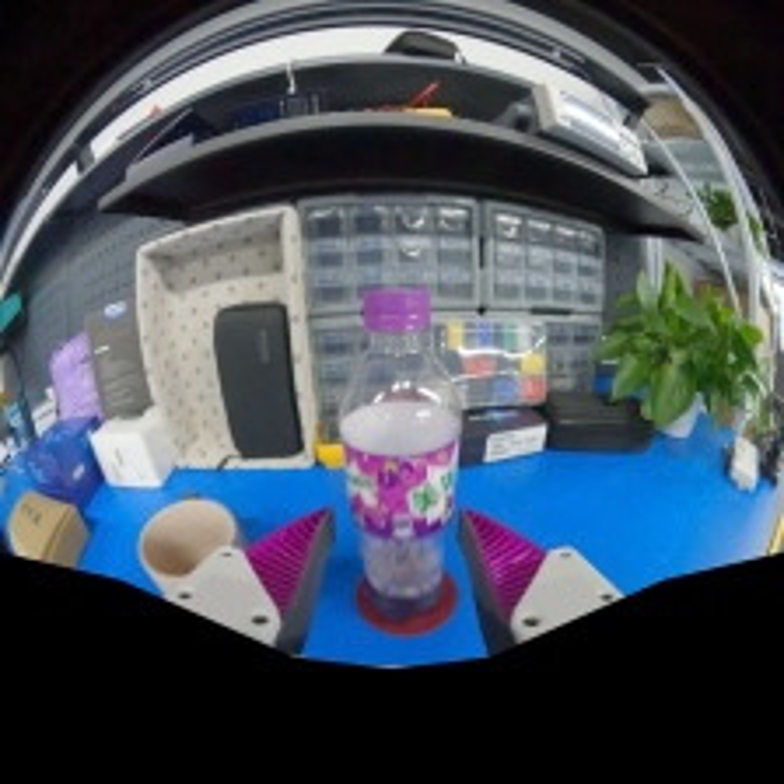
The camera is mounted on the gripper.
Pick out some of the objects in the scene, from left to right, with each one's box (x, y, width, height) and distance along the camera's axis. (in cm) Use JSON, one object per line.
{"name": "beige mug", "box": [136, 497, 112, 98], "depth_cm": 19.8}
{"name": "black case", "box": [214, 304, 90, 154], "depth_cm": 34.7}
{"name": "clear plastic drawer cabinet", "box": [298, 196, 182, 119], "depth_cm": 41.4}
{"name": "plastic bottle", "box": [340, 290, 122, 330], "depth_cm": 12.2}
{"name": "red round coaster", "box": [357, 570, 101, 67], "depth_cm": 18.9}
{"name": "clear plastic drawer cabinet", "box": [483, 203, 123, 109], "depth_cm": 44.3}
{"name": "black case", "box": [546, 392, 108, 60], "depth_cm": 38.4}

